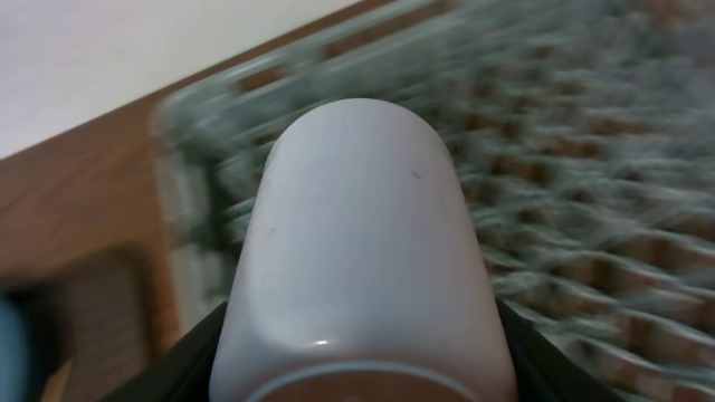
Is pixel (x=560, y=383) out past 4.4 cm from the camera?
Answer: yes
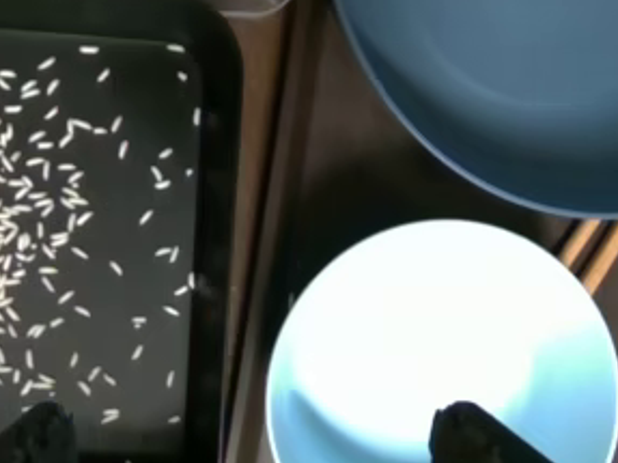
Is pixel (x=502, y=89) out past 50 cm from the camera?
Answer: no
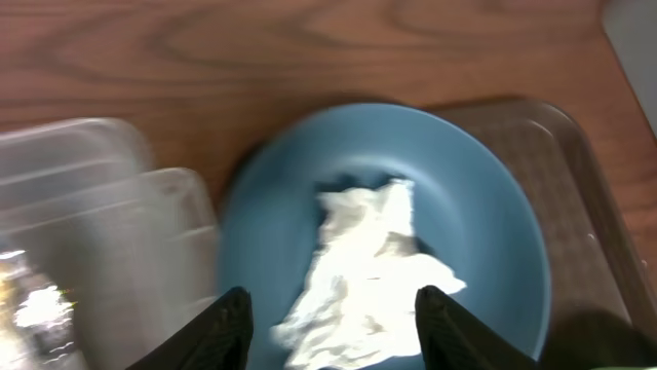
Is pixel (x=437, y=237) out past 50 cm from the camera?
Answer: no
